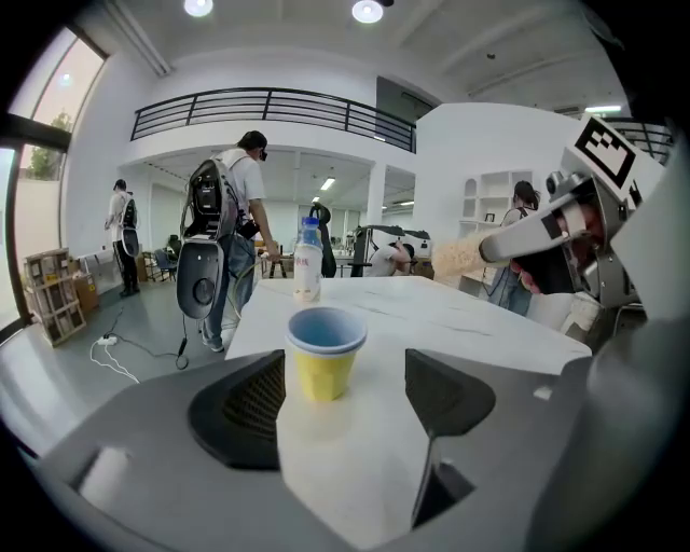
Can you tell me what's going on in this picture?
A fisheye view past dark gripper jaws shows a white table with drinkware and a bottle on it, in a bright, high-ceilinged room where several people are standing or busy in the background.
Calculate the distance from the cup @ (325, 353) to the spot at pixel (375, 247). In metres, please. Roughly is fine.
2.2 m
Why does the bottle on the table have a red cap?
The bottle's cap is actually blue, not red.
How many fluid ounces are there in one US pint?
One US pint is 16 US fluid ounces.
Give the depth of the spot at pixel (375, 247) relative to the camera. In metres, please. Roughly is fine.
2.2 m
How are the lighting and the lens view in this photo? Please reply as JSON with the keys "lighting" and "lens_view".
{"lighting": "bright, with ceiling lights on and daylight from the windows at the left", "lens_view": "wide fisheye with curved distortion and dark corners"}
